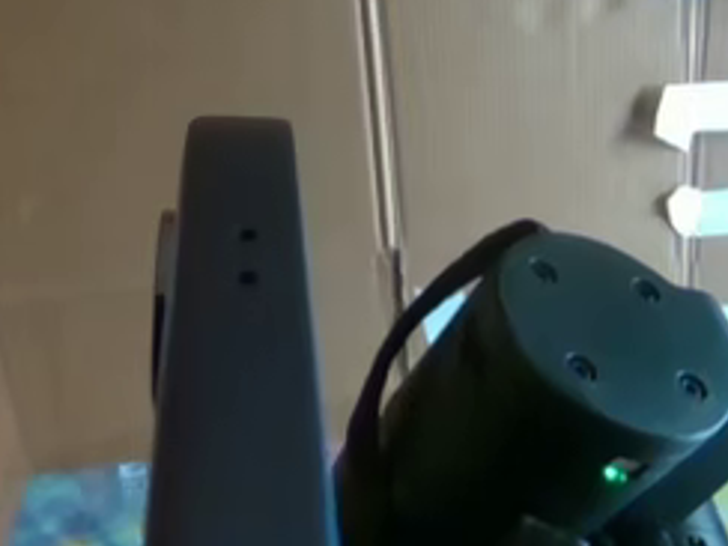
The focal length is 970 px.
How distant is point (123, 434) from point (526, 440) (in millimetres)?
943

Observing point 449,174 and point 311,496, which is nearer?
point 311,496

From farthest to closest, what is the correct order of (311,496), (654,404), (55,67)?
(55,67) → (654,404) → (311,496)

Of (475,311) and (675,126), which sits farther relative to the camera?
(675,126)

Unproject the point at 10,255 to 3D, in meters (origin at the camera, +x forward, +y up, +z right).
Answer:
(0.980, 0.020, -0.374)

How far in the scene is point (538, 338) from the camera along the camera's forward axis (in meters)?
0.216

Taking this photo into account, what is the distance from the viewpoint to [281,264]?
0.330 ft

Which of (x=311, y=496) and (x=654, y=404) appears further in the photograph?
(x=654, y=404)

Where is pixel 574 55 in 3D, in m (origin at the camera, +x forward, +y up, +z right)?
(1.008, 0.214, 0.199)

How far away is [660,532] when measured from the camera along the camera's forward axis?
0.279 metres

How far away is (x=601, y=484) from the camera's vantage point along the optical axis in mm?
220

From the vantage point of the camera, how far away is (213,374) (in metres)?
0.087

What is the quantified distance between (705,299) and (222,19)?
0.757 meters

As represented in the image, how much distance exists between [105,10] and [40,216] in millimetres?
223

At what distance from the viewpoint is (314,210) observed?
3.367ft

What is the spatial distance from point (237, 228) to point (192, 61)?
876 millimetres

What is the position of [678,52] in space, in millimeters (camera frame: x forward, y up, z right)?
(1024, 216, 300)

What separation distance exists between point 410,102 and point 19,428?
1.829 ft

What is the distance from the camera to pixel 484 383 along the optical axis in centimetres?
21.7

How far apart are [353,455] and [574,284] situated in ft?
0.230

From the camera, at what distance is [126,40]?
92.2cm

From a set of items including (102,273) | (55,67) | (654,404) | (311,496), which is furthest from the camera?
(102,273)

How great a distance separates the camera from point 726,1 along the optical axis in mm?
1010
